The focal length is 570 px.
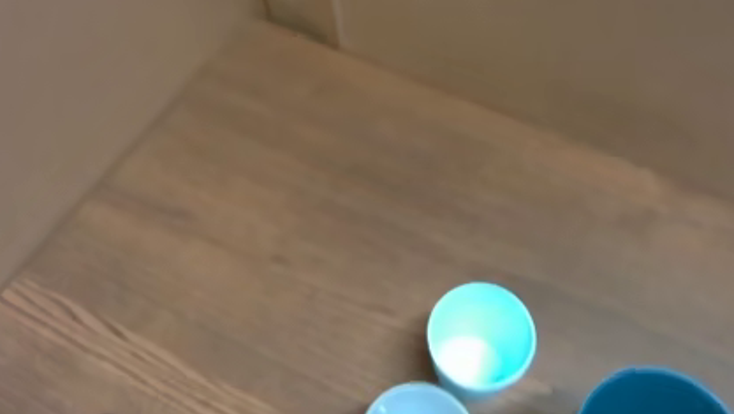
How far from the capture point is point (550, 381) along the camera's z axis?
45.7cm

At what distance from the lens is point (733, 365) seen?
452mm

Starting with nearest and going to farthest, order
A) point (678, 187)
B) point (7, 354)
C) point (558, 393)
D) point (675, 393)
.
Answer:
point (675, 393) → point (558, 393) → point (7, 354) → point (678, 187)

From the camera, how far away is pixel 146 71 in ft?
1.941

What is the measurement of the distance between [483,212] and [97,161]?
1.239 ft

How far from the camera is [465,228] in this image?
0.538 m

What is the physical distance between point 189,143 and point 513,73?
1.104 feet

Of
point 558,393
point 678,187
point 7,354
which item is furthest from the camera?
point 678,187

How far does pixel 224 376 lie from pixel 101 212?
21.4cm

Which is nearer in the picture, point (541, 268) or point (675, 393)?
point (675, 393)

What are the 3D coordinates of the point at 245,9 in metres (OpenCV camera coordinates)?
(-0.138, -0.226, 0.685)

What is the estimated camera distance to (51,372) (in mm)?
490

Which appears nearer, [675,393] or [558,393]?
[675,393]

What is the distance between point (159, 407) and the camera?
46.8 centimetres

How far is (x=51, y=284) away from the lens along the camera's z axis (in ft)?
1.749

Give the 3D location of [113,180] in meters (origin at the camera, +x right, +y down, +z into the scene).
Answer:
(-0.250, -0.025, 0.590)

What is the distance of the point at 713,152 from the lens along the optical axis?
0.508 meters

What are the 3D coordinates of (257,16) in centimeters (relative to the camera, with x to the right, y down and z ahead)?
(-12.7, -22.4, 70.4)

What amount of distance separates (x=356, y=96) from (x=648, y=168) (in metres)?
0.314

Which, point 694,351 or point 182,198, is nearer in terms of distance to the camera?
point 694,351

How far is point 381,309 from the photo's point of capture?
500mm

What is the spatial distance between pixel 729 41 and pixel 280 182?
40.9 centimetres

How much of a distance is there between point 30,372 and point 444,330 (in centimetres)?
34.8
